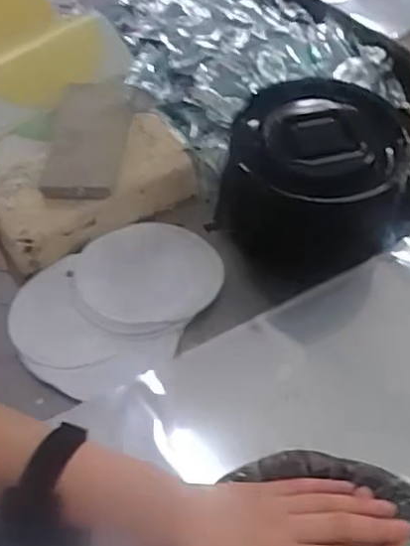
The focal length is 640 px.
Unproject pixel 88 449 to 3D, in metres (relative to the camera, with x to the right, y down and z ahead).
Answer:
(-0.076, 0.116, 0.417)

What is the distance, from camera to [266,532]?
1.340ft

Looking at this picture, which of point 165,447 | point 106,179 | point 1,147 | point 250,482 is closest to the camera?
point 250,482

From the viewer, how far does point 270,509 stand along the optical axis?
0.422m

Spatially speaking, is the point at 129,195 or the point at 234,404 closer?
the point at 234,404

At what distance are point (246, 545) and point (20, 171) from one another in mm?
423

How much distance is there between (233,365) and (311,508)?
0.178m

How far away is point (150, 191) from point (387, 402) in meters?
0.303

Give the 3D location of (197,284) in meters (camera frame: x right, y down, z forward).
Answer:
(-0.007, 0.011, 0.602)

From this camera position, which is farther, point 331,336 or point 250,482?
point 331,336

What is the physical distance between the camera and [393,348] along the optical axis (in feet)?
1.877

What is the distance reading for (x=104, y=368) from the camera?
0.559m

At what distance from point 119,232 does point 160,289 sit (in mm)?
92

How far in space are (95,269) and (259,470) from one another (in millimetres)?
263

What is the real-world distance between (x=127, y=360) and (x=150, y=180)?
0.185 metres

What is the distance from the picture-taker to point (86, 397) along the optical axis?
544 mm

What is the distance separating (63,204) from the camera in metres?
0.618

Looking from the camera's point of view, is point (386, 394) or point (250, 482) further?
point (386, 394)

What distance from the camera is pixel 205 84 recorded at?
725mm

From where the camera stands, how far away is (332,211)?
635 millimetres

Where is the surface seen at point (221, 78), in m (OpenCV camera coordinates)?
(0.019, -0.215, 0.726)

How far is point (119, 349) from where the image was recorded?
1.863ft

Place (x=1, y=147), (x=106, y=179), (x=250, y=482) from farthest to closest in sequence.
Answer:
(x=1, y=147), (x=106, y=179), (x=250, y=482)
